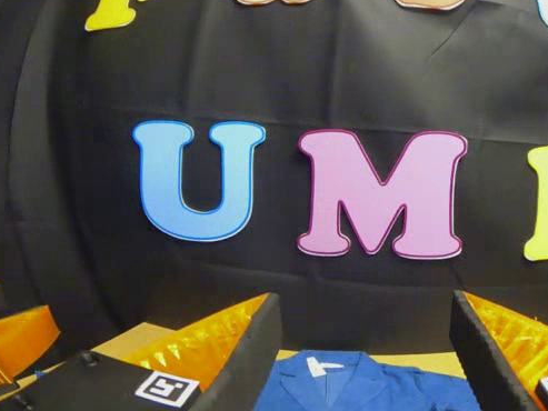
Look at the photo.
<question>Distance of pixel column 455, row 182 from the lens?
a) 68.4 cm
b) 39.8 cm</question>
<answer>a</answer>
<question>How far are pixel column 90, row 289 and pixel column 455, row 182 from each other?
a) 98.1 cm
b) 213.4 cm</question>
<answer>a</answer>
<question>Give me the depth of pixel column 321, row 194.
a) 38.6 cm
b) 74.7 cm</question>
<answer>b</answer>
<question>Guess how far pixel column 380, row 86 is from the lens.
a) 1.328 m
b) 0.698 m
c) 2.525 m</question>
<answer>b</answer>
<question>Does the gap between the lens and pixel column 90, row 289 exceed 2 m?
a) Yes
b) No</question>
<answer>b</answer>
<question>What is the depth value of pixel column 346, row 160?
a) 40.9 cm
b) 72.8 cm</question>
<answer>b</answer>
